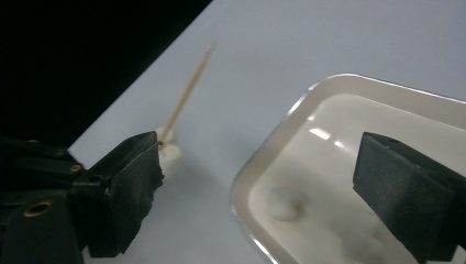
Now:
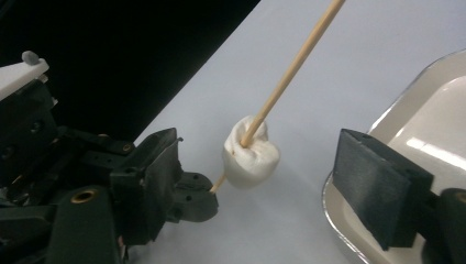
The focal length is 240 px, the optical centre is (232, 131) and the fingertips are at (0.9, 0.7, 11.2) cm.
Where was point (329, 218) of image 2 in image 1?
[235, 212]
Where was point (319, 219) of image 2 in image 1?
[227, 212]
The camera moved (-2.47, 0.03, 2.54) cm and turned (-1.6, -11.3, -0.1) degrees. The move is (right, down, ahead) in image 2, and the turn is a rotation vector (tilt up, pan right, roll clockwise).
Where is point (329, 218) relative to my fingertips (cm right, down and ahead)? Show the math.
In image 1: (235, 212)
Lens distortion: small
Corrected for the turn = (235, 212) rotated by (1.6, 11.3, 0.1) degrees = (283, 206)
Shift in x = 283 − 329 = -46 px
Pixels from centre = 283 − 232 = 51 px
Depth = (focal length × move right − pixels from centre × move ahead) ÷ shift = (240 × (-2.47) − 51 × 2.54) ÷ (-46) = (-592.8 − 129.54) ÷ (-46) = -722.34 ÷ (-46) = 15.7 cm
Right of the camera = (x − centre x) × depth ÷ focal length = (329 − 232) × 15.7 ÷ 240 = 6.3 cm
Down from the camera = (y − centre y) × depth ÷ focal length = (218 − 131) × 15.7 ÷ 240 = 5.7 cm
Offset = (right, down, depth) − fingertips = (6.3, 5.7, 15.7) − (0.9, 0.7, 11.2) = (5.4, 5.0, 4.5) cm
Would the fingertips close on that exact spot? no
